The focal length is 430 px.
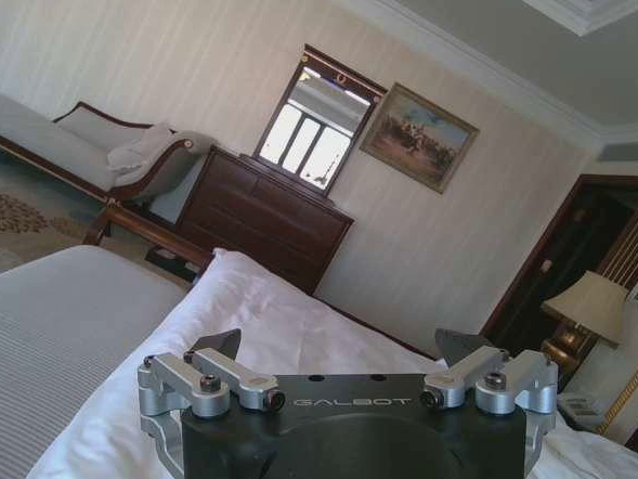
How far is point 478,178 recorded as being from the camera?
3.567 m

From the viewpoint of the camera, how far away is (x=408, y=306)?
3.737 metres

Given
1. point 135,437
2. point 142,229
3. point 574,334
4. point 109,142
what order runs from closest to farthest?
point 135,437, point 142,229, point 574,334, point 109,142

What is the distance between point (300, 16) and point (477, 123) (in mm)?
1646

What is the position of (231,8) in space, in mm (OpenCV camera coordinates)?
(-681, -1795, 3287)

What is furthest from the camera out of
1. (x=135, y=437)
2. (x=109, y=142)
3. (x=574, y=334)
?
(x=109, y=142)

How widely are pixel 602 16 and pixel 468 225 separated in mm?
1741

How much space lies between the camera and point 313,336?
1301 millimetres

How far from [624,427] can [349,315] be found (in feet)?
6.665

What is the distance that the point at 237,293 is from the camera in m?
1.353

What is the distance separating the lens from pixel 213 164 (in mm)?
3031

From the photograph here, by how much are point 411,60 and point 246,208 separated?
69.55 inches

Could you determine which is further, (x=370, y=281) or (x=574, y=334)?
(x=370, y=281)

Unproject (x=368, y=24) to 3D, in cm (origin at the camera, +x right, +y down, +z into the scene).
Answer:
(39.0, -168.7, 333.5)

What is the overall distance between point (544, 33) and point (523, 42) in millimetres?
229

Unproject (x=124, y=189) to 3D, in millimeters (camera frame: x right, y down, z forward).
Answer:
(-1283, -332, 2790)

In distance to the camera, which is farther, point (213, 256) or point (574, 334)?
point (574, 334)

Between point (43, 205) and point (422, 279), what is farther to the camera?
point (422, 279)

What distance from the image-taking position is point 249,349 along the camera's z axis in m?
1.033

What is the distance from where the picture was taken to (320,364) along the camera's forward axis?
44.99 inches

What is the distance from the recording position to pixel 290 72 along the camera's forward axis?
338.3cm

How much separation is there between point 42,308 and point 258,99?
8.830 ft

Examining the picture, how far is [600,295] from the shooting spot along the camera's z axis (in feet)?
7.680
